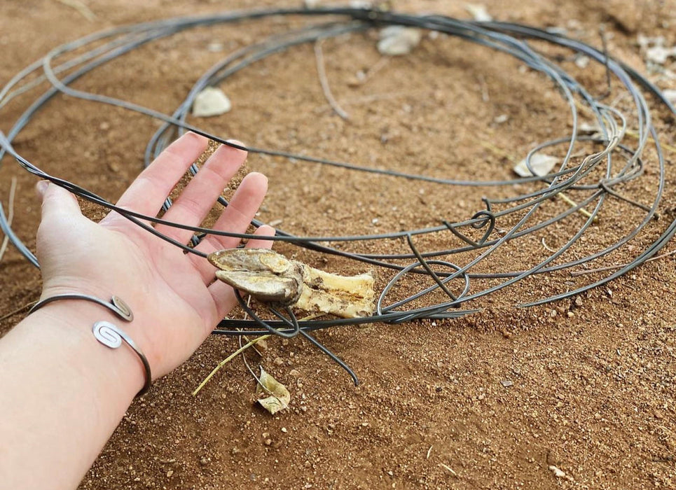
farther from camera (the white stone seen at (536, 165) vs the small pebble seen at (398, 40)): The small pebble.
